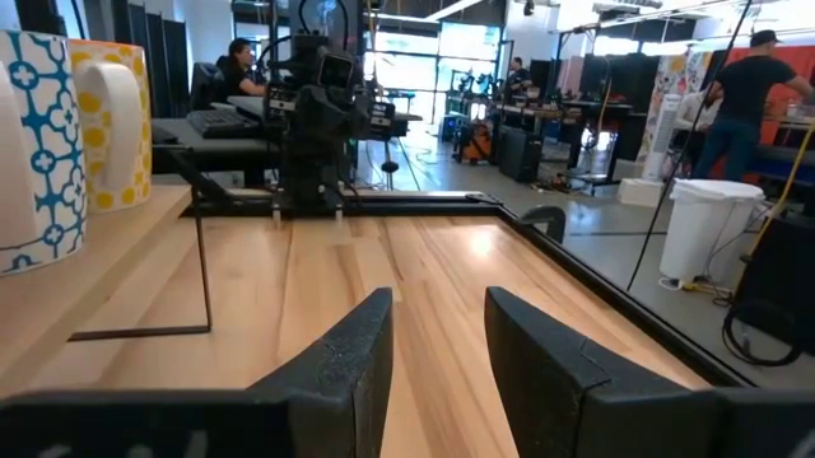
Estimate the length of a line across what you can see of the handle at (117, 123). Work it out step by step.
True span ≈ 7.4 cm
Edge pixels: (100, 62), (132, 176)
Span in the image = √((132 - 100)² + (176 - 62)²) = 118 px
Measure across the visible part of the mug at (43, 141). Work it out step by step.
True span ≈ 10.6 cm
Edge pixels: (43, 34), (43, 265)
Span in the image = 265 - 34 = 231 px
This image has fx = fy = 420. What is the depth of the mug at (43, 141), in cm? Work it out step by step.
Distance = focal length × true span / span in the image = 420 × 10.6 / 231 = 19.3 cm
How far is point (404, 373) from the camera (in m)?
0.370
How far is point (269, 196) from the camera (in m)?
0.779
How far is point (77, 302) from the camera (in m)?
0.177
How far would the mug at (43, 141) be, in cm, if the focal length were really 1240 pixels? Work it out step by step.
Distance = focal length × true span / span in the image = 1240 × 10.6 / 231 = 56.9 cm
